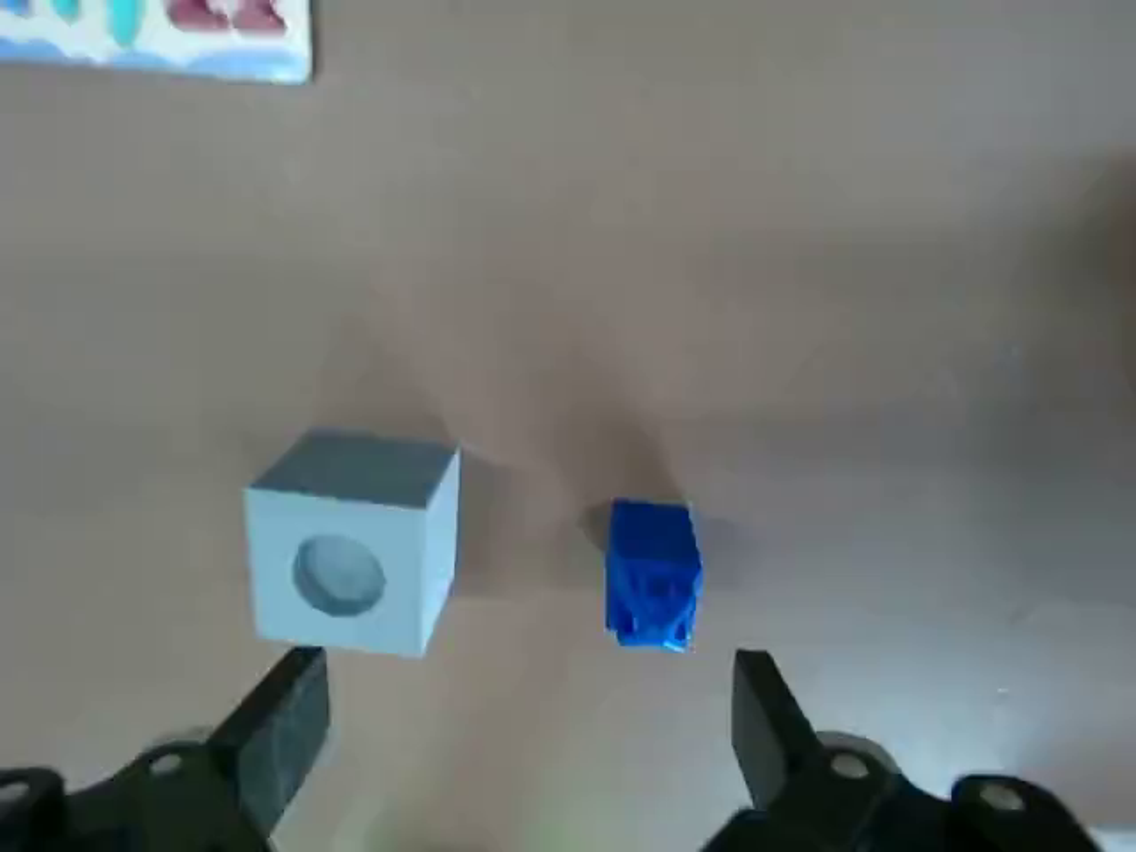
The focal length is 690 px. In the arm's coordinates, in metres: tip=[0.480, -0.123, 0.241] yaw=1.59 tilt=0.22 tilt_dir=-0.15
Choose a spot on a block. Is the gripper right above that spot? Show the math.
Block: at (352, 515)
Where the gripper would land: (579, 379)
Error right in the image: about -0.109 m
Error up in the image: about -0.050 m
Image right, in the arm's axes = (cos(yaw), sin(yaw)) = (cos(1.59), sin(1.59)) = (-0.019, 1.000)
Image up, in the arm's axes = (-sin(yaw), cos(yaw)) = (-1.000, -0.019)
Move = error right * image right + error up * image up = -0.109 * (-0.019, 1.000) + (-0.050) * (-1.000, -0.019) = (0.052, -0.108) m
Target = tip + move = (0.480, -0.123) + (0.052, -0.108) = (0.532, -0.231) m
Length of the move = sqrt(0.052^2 + (-0.108)^2) = 0.120 m
Lined up (within 0.02 m)? 0.120 >= 0.02, so no
